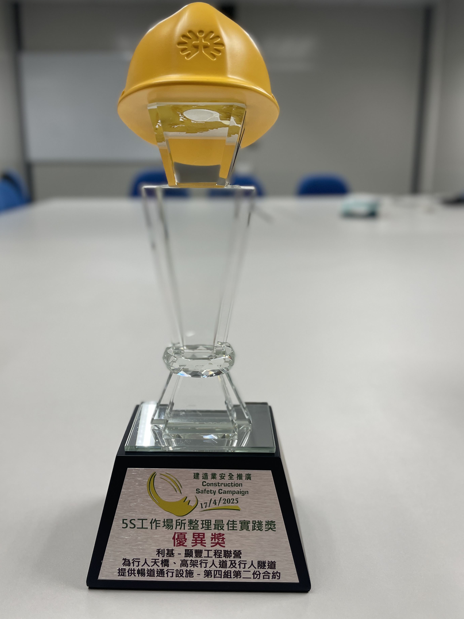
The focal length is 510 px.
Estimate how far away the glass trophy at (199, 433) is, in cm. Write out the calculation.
Edges: (210, 5), (199, 589)
Actual size ≈ 34.7 cm
Size in the image = sqrt((210 - 199)^2 + (589 - 5)^2) = 584 px
Depth = focal length * actual size / size in the image = 510 * 34.7 / 584 = 30.3 cm
